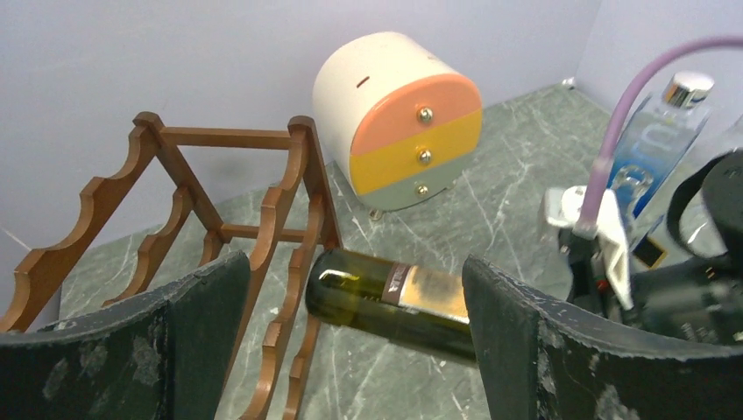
(1) With the origin at the labelled bottle at x=667, y=122 and x increasing to the right in the image, is the gold-labelled bottle at x=393, y=299's x coordinate positive or negative?
Solution: Negative.
(2) If the image is covered over from the bottom upward, is the gold-labelled bottle at x=393, y=299 hidden before the labelled bottle at x=667, y=122?
Solution: Yes.
(3) If a line-scan sensor read this frame column by column starting from the left edge, which would it capture first, the labelled bottle at x=667, y=122 or the gold-labelled bottle at x=393, y=299?
Solution: The gold-labelled bottle.
(4) Ranking the objects by how close they appear to the image's bottom edge, closest first, does the labelled bottle at x=667, y=122 rank above the gold-labelled bottle at x=393, y=299?
Solution: No.
